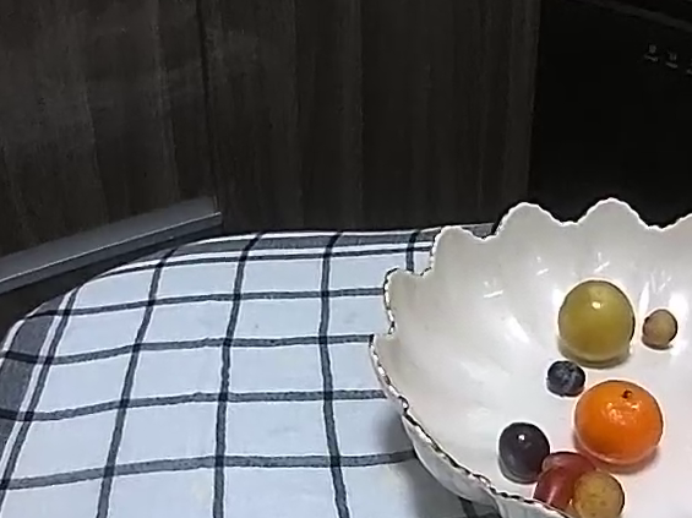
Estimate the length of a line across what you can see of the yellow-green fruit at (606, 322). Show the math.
Actual size ≈ 4.8 cm
Opposite edges: (557, 322), (635, 322)
Apparent size = 635 - 557 = 78 px
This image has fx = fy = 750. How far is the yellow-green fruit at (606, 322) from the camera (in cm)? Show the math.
Depth = focal length · actual size / apparent size = 750 · 4.8 / 78 = 46.2 cm
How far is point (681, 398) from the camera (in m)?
0.42
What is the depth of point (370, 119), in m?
0.84
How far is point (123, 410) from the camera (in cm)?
42.8
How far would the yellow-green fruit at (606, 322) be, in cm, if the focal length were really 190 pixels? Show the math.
Depth = focal length · actual size / apparent size = 190 · 4.8 / 78 = 11.7 cm
